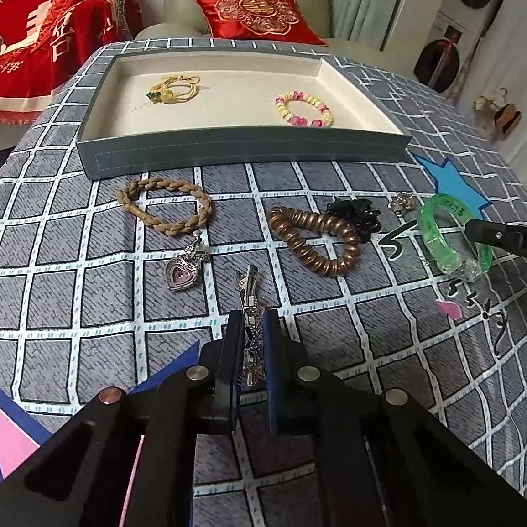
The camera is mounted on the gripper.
The vector from the heart pendant located at column 181, row 274 to the red cushion located at column 270, row 15 has a length of 103.4 centimetres.
The true width of the heart pendant located at column 181, row 274 is 1.8 centimetres.
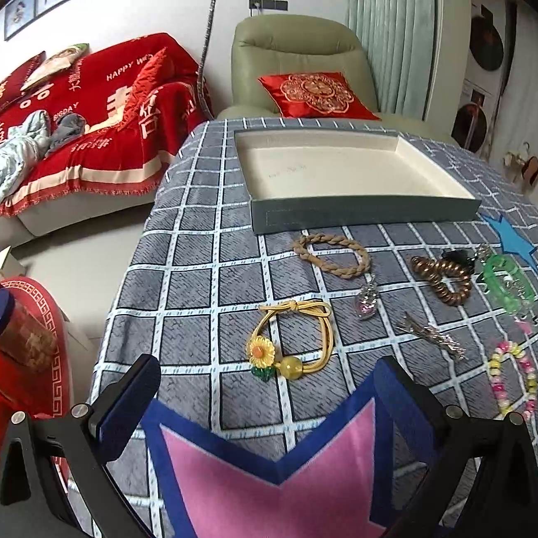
The vector from the cloth located at column 75, row 128 to the sunflower located at column 262, row 351 has a length of 154.7 centimetres.
The true width of the sunflower located at column 262, row 351 is 1.6 centimetres.
